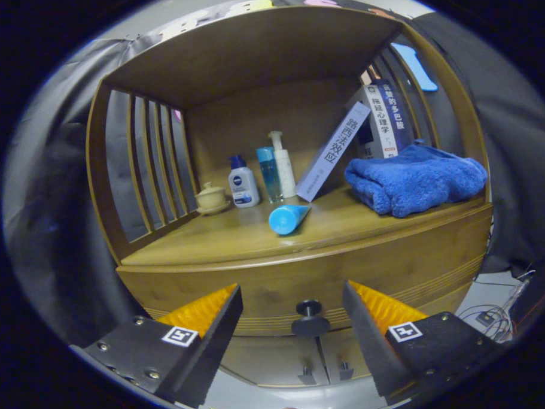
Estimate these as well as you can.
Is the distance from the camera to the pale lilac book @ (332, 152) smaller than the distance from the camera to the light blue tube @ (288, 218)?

no

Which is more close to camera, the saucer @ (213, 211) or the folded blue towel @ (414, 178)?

the folded blue towel

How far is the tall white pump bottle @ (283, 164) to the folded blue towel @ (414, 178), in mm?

about 323 mm

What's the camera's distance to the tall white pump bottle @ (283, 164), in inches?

about 17.8 in

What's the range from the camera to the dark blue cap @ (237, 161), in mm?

about 445 mm

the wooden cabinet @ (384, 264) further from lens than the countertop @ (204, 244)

no

